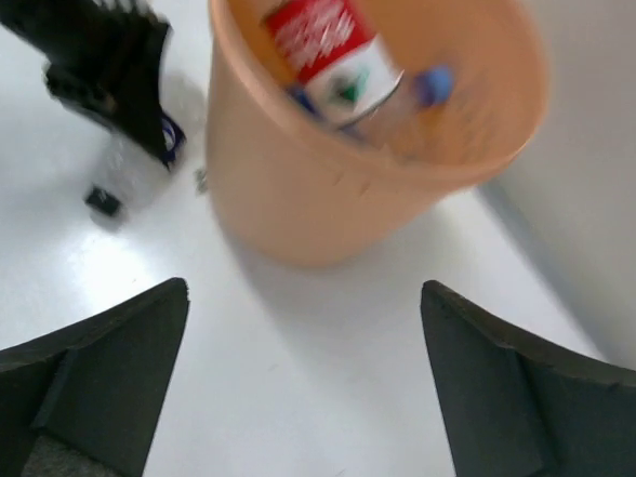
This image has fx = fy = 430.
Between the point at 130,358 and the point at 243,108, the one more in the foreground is the point at 130,358.
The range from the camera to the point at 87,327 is 9.9 centimeters.
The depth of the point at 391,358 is 45.1 centimeters.
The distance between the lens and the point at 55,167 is 41.1 centimeters.
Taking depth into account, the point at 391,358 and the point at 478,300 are 14.1 centimeters apart.
